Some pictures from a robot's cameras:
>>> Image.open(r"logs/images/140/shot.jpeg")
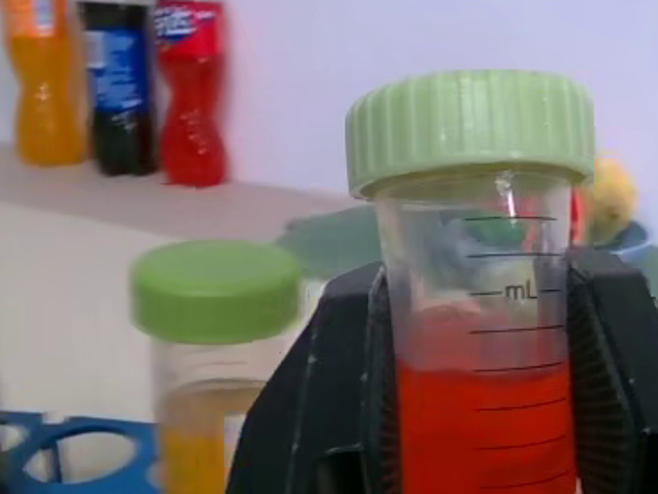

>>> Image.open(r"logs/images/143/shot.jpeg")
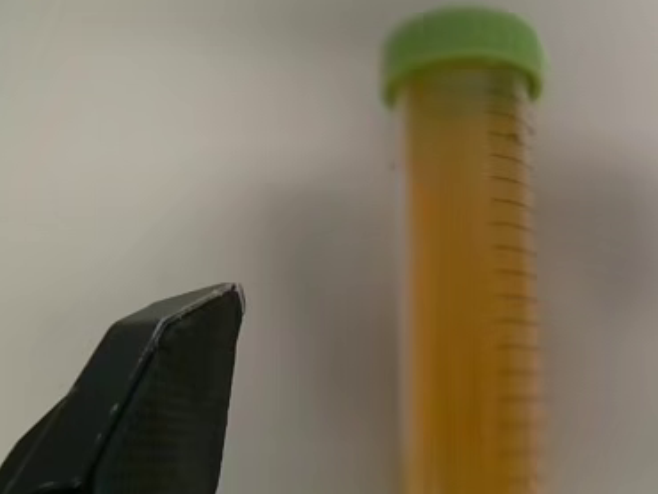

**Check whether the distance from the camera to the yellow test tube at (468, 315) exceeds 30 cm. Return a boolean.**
False

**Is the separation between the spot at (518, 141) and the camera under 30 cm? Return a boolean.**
True

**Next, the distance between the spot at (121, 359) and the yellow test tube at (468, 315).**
6.2 cm

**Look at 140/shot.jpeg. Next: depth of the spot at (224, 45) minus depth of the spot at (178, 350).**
57.8 cm

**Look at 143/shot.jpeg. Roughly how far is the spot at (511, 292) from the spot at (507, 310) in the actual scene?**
0.3 cm

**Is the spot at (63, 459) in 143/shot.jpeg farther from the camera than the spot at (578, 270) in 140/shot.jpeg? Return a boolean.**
False

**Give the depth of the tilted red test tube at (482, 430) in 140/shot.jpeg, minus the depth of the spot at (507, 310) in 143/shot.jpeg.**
-3.2 cm

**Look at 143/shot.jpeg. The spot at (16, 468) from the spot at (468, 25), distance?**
10.1 cm

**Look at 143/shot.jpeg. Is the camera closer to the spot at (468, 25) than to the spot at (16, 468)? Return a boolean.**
False

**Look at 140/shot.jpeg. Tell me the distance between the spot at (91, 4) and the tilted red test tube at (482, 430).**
74.7 cm

